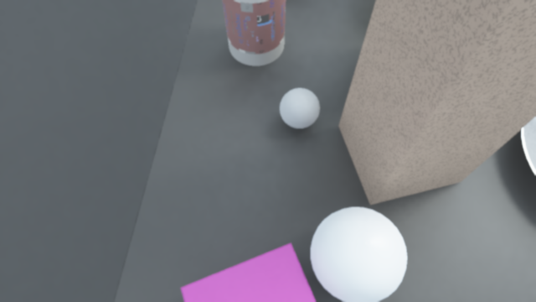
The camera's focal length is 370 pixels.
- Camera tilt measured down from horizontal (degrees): 62 degrees
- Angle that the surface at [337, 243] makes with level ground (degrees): 35 degrees
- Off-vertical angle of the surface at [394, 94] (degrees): 0 degrees
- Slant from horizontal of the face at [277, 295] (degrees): 0 degrees
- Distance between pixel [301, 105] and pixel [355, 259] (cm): 12.2 centimeters
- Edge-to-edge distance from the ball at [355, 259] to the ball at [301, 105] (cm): 7.6 centimeters
